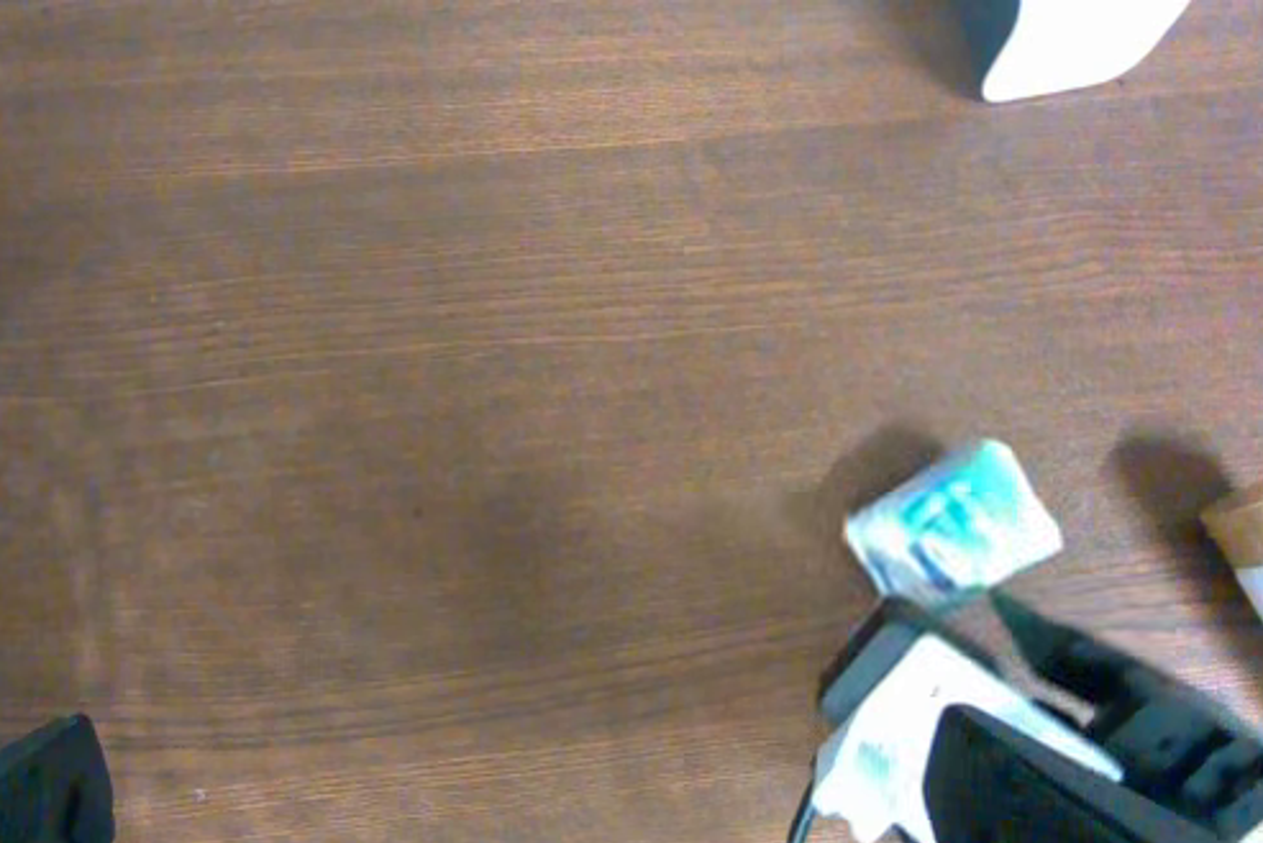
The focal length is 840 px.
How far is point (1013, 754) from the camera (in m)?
0.081
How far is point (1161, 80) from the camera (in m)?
0.442
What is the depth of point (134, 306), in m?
0.393
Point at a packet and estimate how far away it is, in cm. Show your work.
Position in the image: (951, 521)
Edge pixels: (871, 581), (1032, 485)
Size in pixels = √((1032 − 871)² + (581 − 485)²) = 187 px
True size ≈ 7.7 cm
Distance = focal length × true size / size in pixels = 840 × 7.7 / 187 = 34.6 cm
